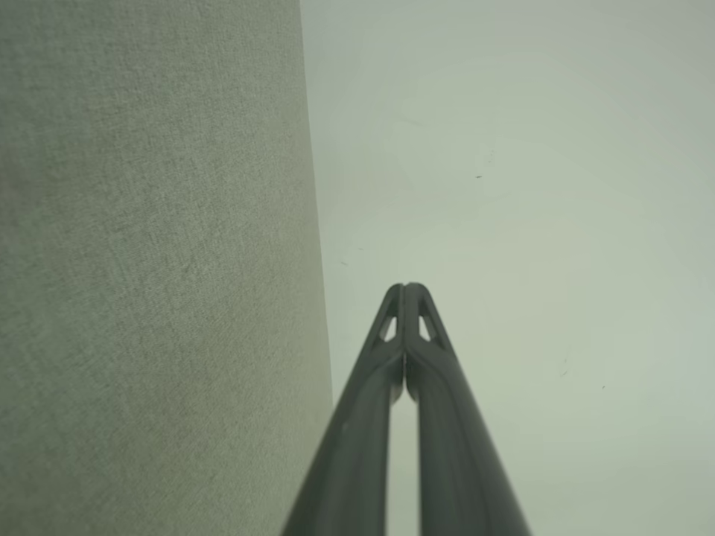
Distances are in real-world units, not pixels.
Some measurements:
The estimated distance from the spot at (299, 151) to the spot at (643, 86) is 0.525 metres.
The depth of the spot at (192, 178) is 0.212 metres.
The distance between the lens and the spot at (223, 147) is 0.239 metres.
Between the spot at (299, 151) and the spot at (643, 86), the greater distance from the camera belongs to the spot at (643, 86).
Going straight from the spot at (11, 289) to the spot at (18, 473) covers 0.067 metres.
The range offset of the spot at (660, 459) beyond the spot at (11, 289) is 0.561 metres.
The direct distance between the spot at (660, 459) and the spot at (192, 178) works out to 1.022 metres.
In camera coordinates, the spot at (18, 473) has a depth of 0.132 metres.
